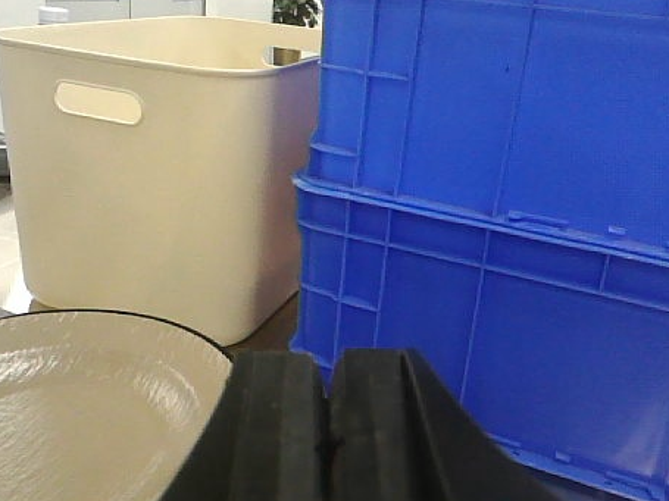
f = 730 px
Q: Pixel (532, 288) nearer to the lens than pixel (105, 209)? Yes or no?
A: yes
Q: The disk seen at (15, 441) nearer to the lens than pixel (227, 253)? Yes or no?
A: yes
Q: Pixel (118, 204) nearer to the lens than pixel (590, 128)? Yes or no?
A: no
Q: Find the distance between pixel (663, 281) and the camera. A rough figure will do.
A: 43 centimetres
